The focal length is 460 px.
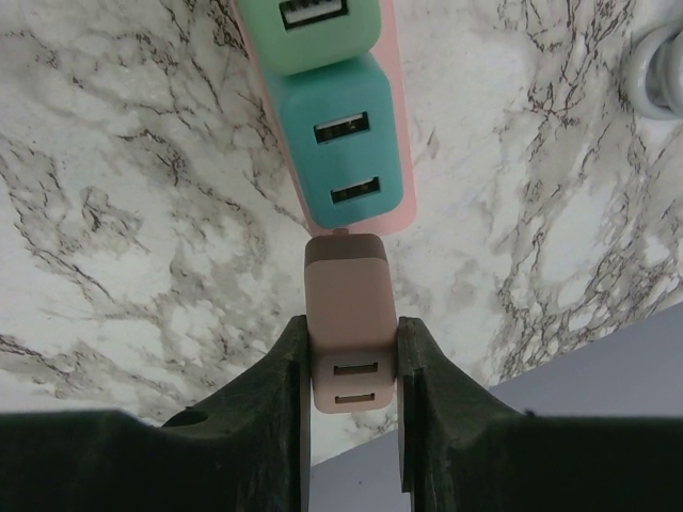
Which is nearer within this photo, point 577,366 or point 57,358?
point 57,358

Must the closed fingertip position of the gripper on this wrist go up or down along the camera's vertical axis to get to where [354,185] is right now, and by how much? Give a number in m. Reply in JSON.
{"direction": "up", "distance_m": 0.037}

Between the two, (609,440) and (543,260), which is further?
(543,260)

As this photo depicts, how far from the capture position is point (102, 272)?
8.10 inches

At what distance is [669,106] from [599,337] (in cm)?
22.7

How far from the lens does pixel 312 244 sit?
145 mm

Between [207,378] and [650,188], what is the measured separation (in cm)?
28.1

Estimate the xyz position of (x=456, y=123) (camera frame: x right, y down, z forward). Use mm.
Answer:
(50, -57, 197)

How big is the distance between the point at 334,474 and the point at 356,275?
1.105 ft

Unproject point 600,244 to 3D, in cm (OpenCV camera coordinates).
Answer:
(16.5, -0.7, 28.1)

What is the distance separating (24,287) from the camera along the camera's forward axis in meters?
0.201

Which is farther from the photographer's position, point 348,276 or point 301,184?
point 348,276

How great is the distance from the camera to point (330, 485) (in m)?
0.415

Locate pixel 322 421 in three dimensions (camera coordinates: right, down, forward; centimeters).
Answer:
(-1.3, 12.2, 34.1)

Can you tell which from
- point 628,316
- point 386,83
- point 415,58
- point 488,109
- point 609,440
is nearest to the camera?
point 609,440

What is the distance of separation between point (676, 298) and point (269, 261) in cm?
33.6

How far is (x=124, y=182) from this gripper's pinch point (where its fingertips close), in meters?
0.104

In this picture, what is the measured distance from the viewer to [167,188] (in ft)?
0.609

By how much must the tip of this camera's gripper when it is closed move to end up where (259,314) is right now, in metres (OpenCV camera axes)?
(-0.048, 0.011, 0.097)

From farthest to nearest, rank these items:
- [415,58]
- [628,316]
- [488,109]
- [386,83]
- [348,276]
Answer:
[628,316], [488,109], [415,58], [348,276], [386,83]

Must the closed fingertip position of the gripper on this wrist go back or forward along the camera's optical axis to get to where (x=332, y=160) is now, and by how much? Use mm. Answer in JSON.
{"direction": "back", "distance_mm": 41}

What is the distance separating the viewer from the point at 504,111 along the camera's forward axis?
0.648 feet

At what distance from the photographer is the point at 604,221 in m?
0.265

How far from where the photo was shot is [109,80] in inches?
6.12

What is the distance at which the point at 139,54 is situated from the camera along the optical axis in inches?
6.00

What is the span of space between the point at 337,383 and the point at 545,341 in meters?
0.272

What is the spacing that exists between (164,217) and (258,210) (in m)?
0.037
